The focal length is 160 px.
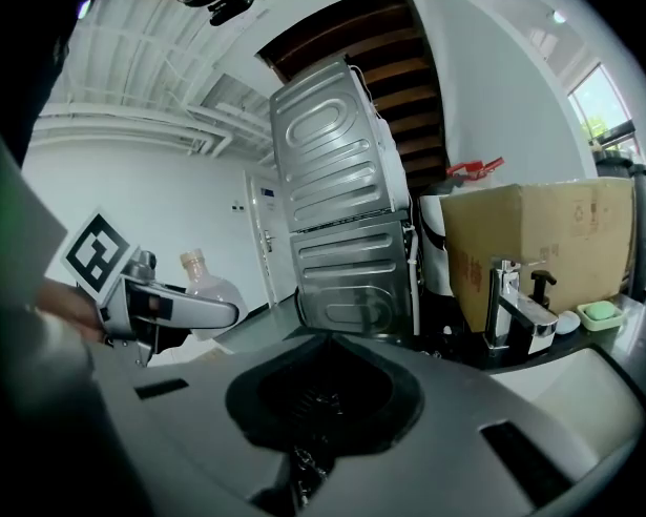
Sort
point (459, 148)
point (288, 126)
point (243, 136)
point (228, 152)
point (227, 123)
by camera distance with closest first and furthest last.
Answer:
1. point (288, 126)
2. point (459, 148)
3. point (227, 123)
4. point (243, 136)
5. point (228, 152)

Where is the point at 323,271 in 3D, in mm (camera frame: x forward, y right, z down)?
(686, 0, 57)

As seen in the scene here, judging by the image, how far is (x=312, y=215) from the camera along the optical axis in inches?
25.79

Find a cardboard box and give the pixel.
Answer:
(537, 244)

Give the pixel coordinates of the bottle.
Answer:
(209, 289)

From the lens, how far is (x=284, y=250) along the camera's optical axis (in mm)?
2644

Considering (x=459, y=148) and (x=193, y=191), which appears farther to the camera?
(x=193, y=191)

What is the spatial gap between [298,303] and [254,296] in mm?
808

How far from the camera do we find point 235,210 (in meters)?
1.97

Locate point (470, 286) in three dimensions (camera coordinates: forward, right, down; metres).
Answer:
(0.385, 0.462, 0.091)

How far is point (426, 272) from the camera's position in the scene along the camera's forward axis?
1.09m

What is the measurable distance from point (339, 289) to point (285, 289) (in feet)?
6.70

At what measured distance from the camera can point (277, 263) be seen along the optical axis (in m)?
2.48

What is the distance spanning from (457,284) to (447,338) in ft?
1.34

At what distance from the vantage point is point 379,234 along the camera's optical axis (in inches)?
21.29

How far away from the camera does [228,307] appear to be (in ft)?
0.46

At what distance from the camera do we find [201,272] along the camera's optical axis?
0.16 meters

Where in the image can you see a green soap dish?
[600,313]

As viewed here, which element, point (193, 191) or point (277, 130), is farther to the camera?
point (193, 191)

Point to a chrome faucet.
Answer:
[515,300]

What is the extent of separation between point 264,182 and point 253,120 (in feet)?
3.59
